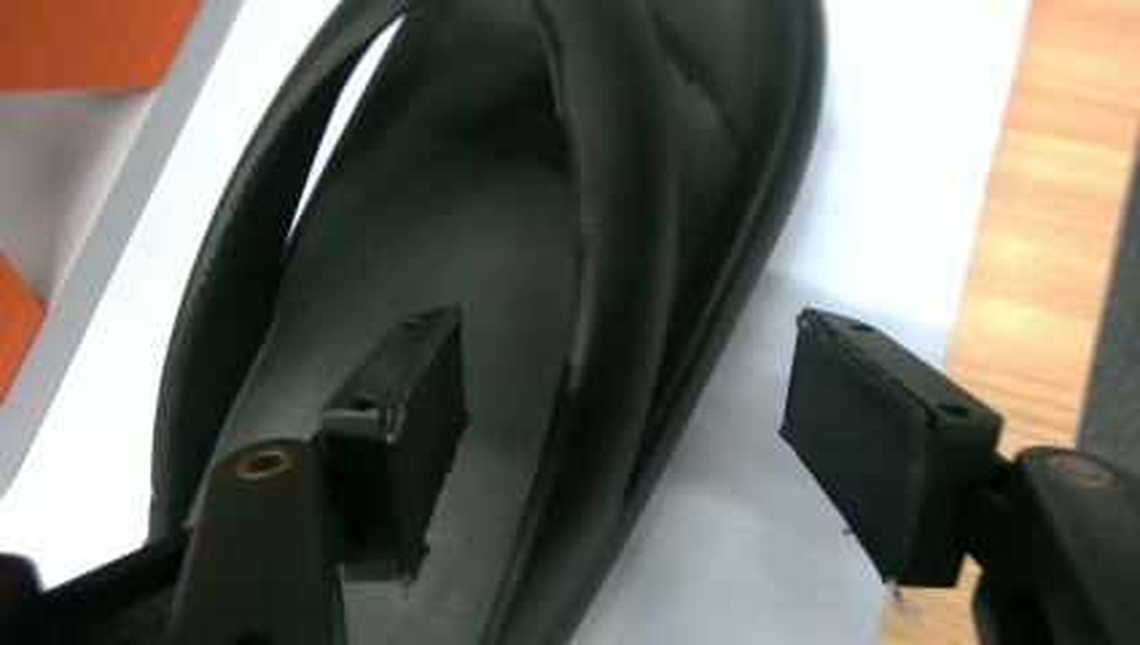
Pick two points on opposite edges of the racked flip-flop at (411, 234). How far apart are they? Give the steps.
True span ≈ 10.3 cm
Opposite edges: (244, 153), (706, 378)
Span in the image = √((706 - 244)² + (378 - 153)²) = 514 px
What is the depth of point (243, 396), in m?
0.135
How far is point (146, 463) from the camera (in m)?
0.162
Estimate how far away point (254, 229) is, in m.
0.118
